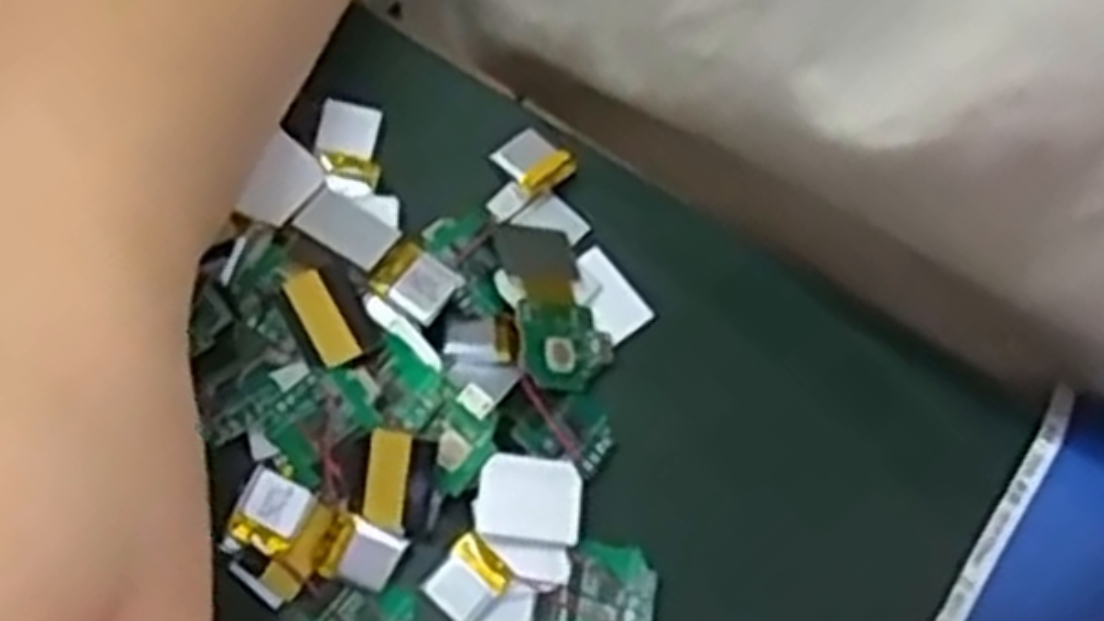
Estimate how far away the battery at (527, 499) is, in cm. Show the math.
Opposite edges: (472, 503), (582, 503)
Actual size ≈ 2.4 cm
Size in pixels = 582 - 472 = 110 px
Focal length ≈ 1440 px
Depth = focal length · actual size / size in pixels = 1440 · 2.4 / 110 = 31.4 cm
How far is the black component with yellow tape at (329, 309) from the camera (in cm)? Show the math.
Opposite edges: (302, 266), (350, 364)
Actual size ≈ 2.4 cm
Size in pixels = √((350 - 302)² + (364 - 266)²) = 109 px
Depth = focal length · actual size / size in pixels = 1440 · 2.4 / 109 = 31.7 cm
